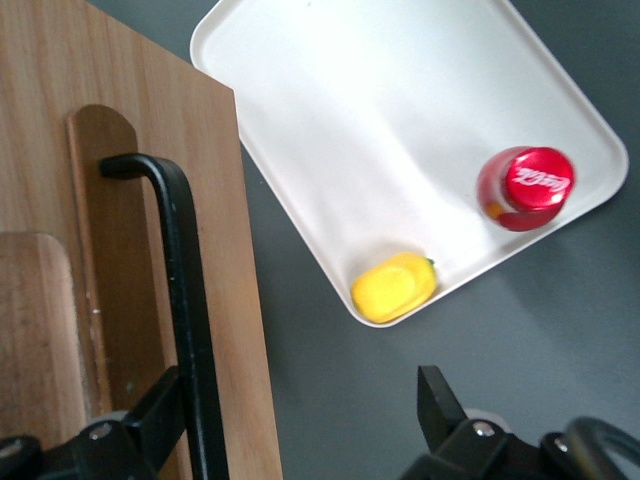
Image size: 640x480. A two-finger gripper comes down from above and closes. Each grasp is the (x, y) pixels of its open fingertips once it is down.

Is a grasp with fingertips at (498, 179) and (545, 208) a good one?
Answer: No

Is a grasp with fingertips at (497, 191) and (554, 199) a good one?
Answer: No

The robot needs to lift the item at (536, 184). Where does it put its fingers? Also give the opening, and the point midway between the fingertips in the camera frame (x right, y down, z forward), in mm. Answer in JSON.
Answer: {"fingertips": [[506, 136], [537, 240]], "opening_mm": 71, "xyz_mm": [130, -34, 252]}

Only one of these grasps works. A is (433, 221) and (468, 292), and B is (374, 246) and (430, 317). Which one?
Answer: B

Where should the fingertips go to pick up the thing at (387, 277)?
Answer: [[378, 251], [415, 318]]

